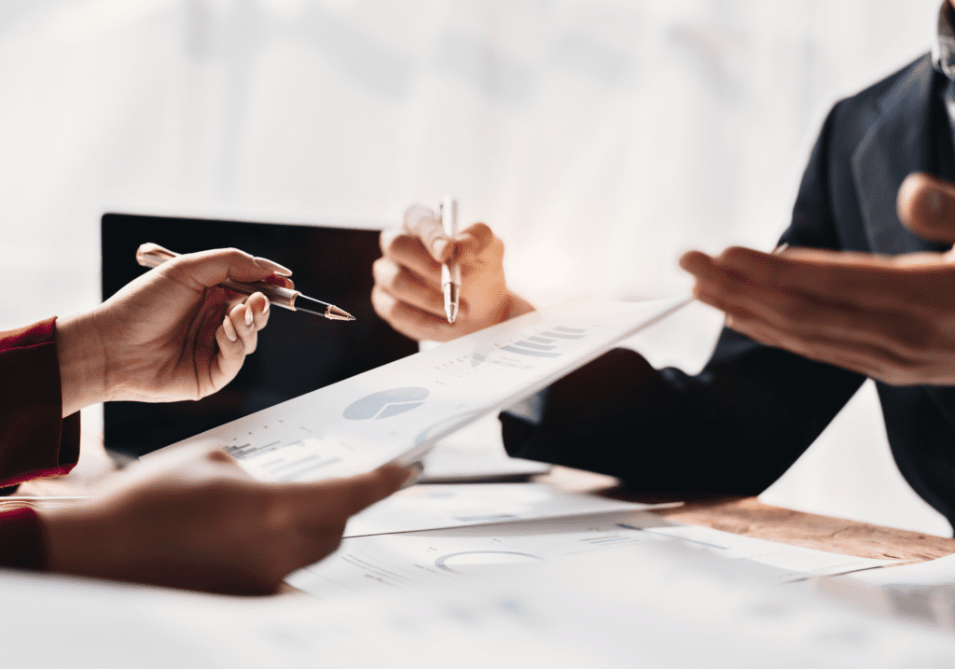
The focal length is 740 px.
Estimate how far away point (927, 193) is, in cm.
26.8
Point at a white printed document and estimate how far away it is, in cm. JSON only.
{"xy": [544, 544], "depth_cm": 34.1}
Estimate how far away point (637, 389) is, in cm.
52.1
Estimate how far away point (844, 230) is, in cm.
59.0
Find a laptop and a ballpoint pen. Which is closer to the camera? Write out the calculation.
Laptop: pixel (283, 337), depth ≈ 57.5 cm
Ballpoint pen: pixel (264, 287), depth ≈ 45.5 cm
Depths: 45.5 < 57.5
Answer: ballpoint pen
